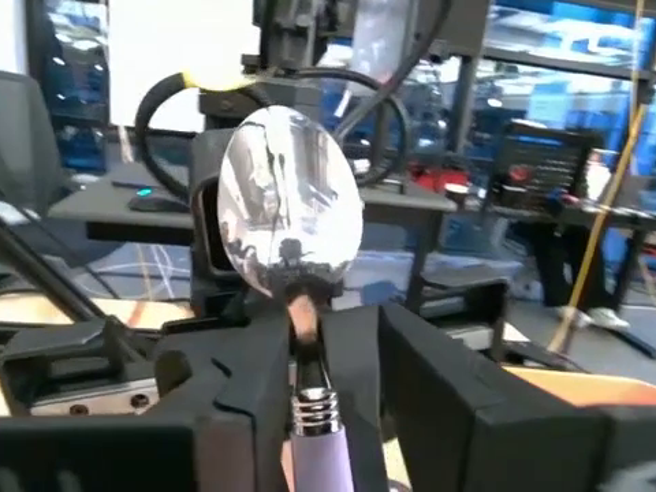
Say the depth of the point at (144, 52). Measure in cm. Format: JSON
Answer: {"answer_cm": 282}
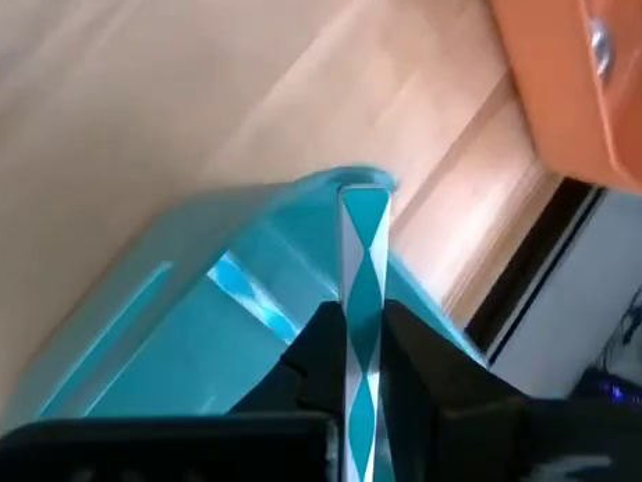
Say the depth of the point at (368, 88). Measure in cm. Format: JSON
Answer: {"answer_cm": 19}
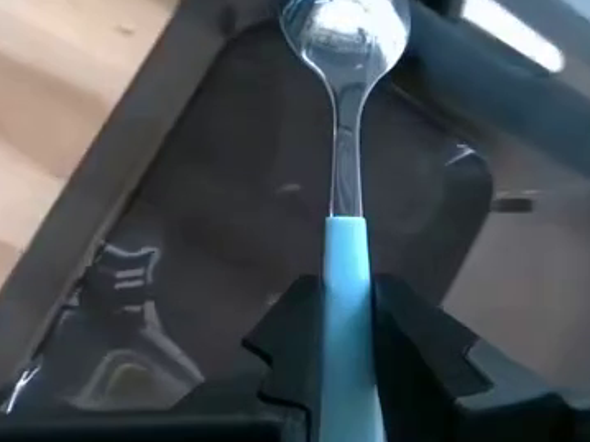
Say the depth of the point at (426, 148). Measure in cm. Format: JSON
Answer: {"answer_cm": 20}
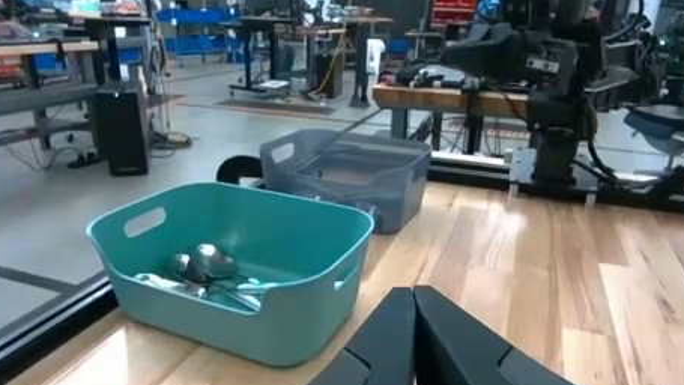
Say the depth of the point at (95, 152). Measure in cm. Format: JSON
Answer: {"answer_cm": 374}
